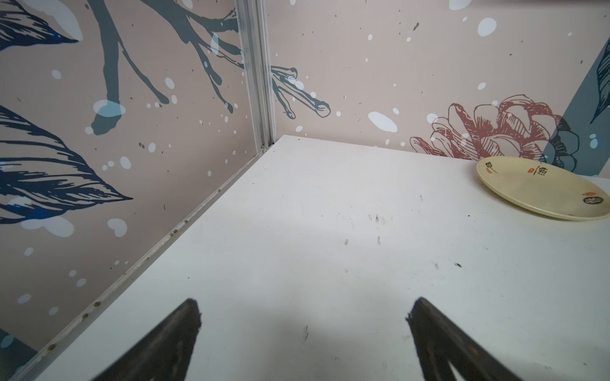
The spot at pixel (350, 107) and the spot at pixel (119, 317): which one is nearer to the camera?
The spot at pixel (119, 317)
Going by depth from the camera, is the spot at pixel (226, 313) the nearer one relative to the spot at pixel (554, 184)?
Yes
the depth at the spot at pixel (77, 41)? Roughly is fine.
21 centimetres
